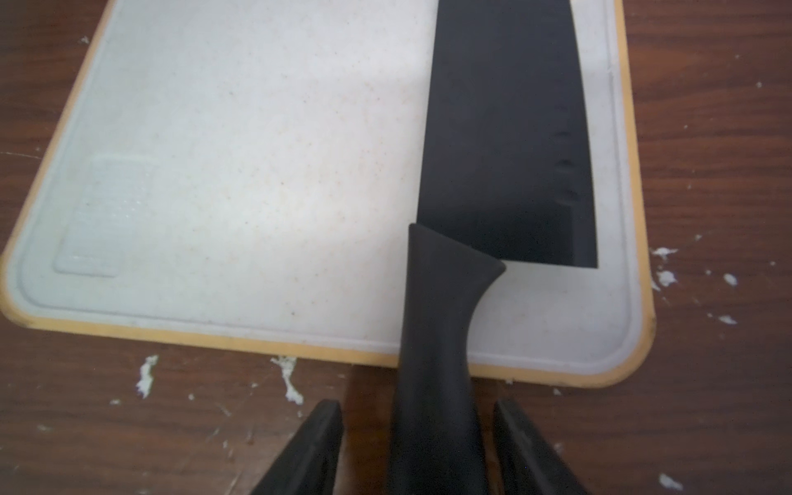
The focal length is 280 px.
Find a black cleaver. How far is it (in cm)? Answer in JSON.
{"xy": [507, 191], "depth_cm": 11.7}
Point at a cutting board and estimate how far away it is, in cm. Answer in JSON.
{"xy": [218, 212], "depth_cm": 12.3}
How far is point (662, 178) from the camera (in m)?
0.121
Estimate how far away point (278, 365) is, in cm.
11.0
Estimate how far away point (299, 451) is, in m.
0.075
